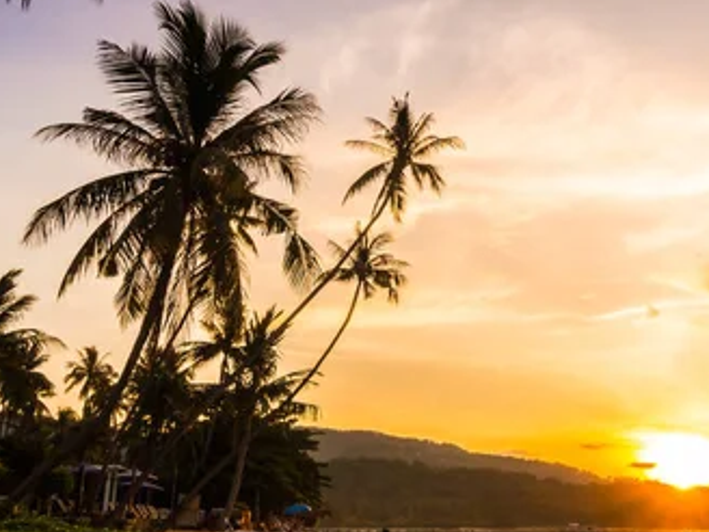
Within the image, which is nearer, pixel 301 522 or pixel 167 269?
pixel 167 269

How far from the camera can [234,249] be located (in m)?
20.2

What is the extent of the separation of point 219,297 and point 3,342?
20.2m

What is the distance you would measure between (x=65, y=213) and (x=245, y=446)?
69.2 ft

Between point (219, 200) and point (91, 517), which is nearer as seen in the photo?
point (219, 200)

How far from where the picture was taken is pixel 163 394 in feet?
124

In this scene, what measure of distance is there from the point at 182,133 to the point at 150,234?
2.83m

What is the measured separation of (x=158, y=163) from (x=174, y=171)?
547mm

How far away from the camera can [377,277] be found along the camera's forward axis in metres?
34.6

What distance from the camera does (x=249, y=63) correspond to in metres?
20.4

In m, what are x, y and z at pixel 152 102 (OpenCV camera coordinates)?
(-4.76, -3.92, 20.07)

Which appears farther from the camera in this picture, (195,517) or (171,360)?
(195,517)

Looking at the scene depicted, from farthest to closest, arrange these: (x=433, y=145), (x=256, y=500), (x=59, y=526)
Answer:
1. (x=256, y=500)
2. (x=433, y=145)
3. (x=59, y=526)

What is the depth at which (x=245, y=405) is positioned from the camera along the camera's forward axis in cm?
3967

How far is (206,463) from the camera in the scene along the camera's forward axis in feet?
170

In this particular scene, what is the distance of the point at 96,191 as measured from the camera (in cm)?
1956

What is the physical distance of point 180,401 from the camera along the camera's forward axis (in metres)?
38.4

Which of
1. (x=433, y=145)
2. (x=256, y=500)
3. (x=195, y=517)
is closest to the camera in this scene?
(x=433, y=145)

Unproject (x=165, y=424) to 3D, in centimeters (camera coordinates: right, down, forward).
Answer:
(-933, 798, 4211)

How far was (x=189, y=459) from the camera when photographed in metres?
53.0

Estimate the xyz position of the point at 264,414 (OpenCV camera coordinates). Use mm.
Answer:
(-4712, 8007, 44581)

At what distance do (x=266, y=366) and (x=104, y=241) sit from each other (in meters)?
19.4

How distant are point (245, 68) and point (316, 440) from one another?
4275cm
